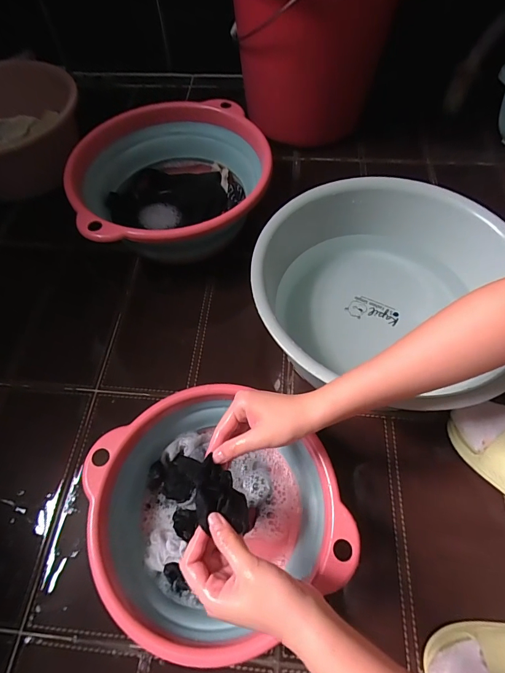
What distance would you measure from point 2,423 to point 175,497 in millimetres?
317

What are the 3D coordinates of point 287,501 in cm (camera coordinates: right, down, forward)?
(4.6, 21.3, 46.5)

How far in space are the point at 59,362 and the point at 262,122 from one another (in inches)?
33.61

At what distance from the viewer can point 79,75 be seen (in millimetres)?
1057

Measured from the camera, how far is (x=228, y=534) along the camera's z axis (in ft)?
0.983

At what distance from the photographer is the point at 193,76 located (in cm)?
104.0

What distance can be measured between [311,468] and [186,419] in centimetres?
17.4

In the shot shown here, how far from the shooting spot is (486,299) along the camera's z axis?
31.3cm

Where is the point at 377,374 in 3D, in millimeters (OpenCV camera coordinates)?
(115, 35, 331)

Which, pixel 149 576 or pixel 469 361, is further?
pixel 149 576

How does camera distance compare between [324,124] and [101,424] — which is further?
[324,124]

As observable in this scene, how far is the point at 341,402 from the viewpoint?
334 millimetres

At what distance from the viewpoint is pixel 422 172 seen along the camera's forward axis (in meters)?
0.830

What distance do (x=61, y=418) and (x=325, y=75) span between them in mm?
939

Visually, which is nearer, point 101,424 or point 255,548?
point 255,548

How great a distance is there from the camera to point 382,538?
0.686 m

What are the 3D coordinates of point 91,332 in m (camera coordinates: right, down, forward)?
(-0.374, -0.009, 0.836)

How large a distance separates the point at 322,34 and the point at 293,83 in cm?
16.9

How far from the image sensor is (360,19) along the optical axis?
2.206ft

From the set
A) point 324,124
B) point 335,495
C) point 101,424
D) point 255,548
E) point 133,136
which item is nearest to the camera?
point 335,495

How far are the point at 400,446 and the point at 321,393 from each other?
0.318m

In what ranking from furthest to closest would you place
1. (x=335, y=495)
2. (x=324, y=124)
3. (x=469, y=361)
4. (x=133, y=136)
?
(x=324, y=124), (x=133, y=136), (x=335, y=495), (x=469, y=361)

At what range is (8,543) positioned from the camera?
0.477 meters
